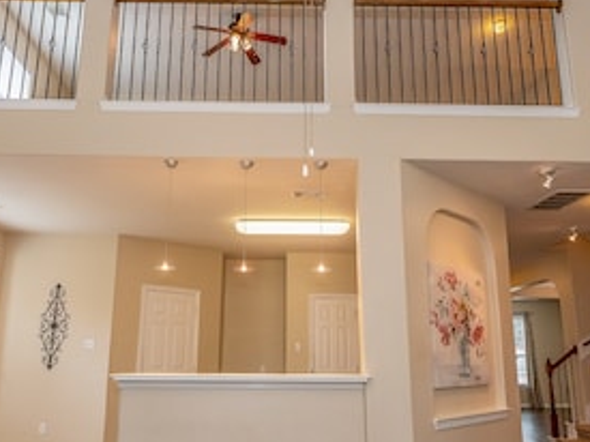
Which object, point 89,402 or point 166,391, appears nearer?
point 166,391

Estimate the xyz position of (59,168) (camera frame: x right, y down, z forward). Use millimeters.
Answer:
(-1931, -429, 4483)

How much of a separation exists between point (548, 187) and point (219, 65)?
162 inches

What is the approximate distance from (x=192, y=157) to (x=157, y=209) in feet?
5.69

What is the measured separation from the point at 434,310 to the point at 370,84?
3824 mm

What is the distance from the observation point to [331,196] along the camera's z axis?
531 cm

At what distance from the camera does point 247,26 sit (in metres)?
4.71

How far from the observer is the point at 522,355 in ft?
44.1

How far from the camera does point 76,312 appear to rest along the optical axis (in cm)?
681

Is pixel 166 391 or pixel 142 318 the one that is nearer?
pixel 166 391

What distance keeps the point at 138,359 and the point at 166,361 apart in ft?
1.36

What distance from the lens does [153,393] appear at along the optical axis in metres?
4.02

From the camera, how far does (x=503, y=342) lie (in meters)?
5.24

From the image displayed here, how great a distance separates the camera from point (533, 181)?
15.9 feet

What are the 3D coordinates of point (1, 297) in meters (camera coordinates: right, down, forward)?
(-3.66, 0.94, 6.81)

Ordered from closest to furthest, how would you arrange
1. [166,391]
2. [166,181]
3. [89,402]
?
[166,391] → [166,181] → [89,402]

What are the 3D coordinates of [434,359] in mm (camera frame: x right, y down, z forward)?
(1087, 1089, 4420)

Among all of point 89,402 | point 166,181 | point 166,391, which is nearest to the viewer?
point 166,391

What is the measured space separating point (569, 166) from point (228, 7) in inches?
168

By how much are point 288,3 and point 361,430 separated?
3.30 meters

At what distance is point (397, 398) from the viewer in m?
3.99

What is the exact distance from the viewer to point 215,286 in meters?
7.98

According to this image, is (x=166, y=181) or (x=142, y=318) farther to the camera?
(x=142, y=318)
